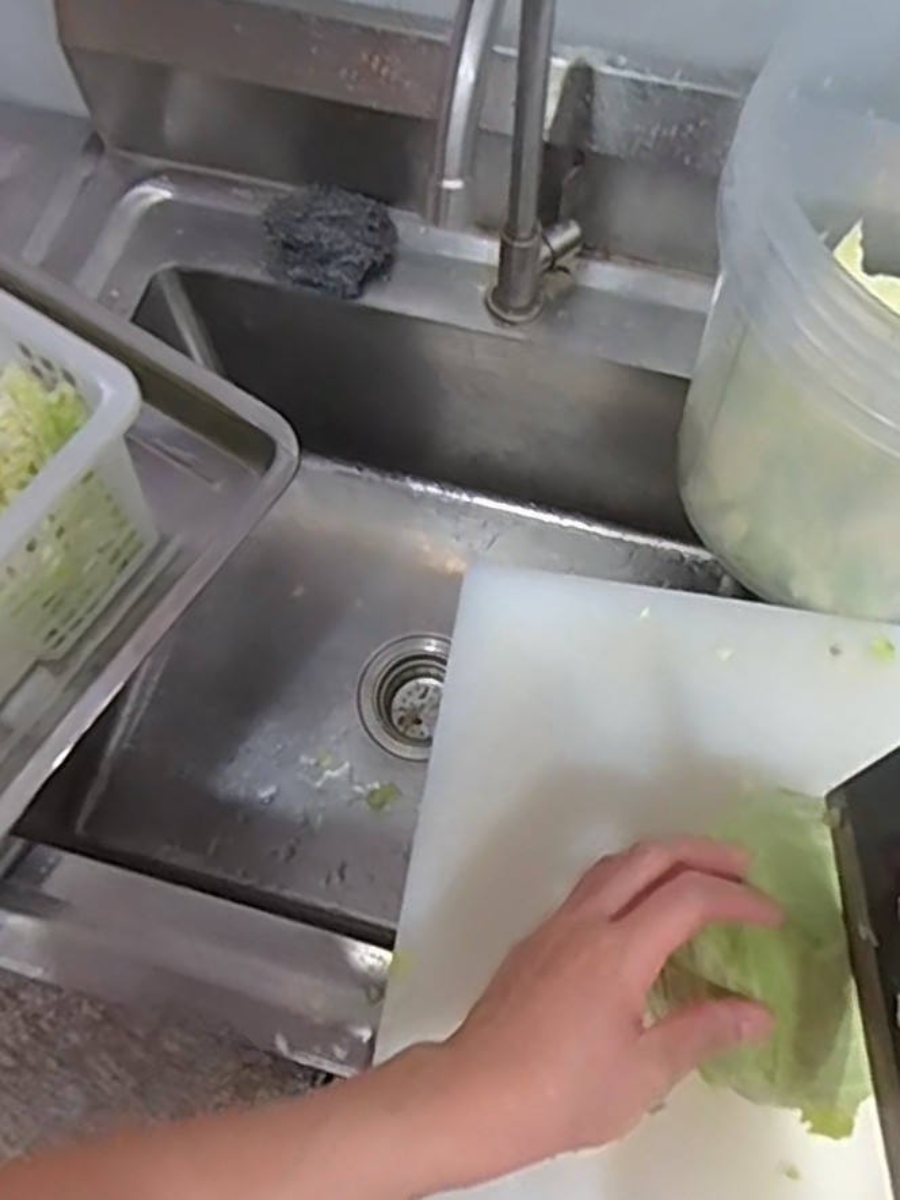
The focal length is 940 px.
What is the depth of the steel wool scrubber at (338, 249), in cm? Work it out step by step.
Endpoints: (266, 239), (398, 239)
Physical size ≈ 9.4 cm
Apparent size = 398 - 266 = 132 px
Distance = focal length · physical size / apparent size = 940 · 9.4 / 132 = 66.9 cm
